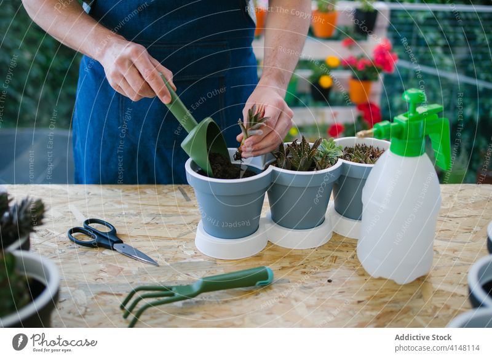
Query: Figure out the length of the white spray bottle. Answer in millimetres. Roughly is fine. Write numbers in words.
Result: Two hundred sixty-nine millimetres.
Query: Does a 200 millimetres opening suffice to grasp the gray plant pot at (229, 200) across its width?
Result: Yes.
Query: Does the white spray bottle surpass 40 millimetres in width?
Result: Yes.
Query: In the actual world, the green garden trowel at (198, 133) is how far from the white pot rim at (225, 180)? Answer in millimetres. Roughly is fine. Write numbers in words.
Result: Eighty-eight millimetres.
Query: Length of the white pot rim at (225, 180) (longest side)? Answer in millimetres. Roughly is fine. Write numbers in words.
Result: One hundred twenty-four millimetres.
